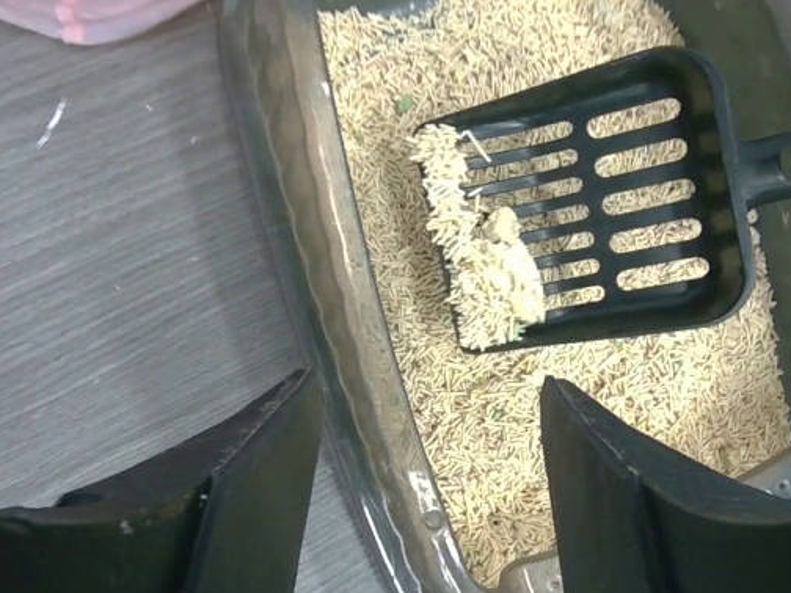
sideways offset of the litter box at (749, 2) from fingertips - right: 5.7 inches
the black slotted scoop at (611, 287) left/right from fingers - right: 2.7 inches
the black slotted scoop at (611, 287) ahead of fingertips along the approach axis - 3.0 inches
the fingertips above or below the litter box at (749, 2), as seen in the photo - below
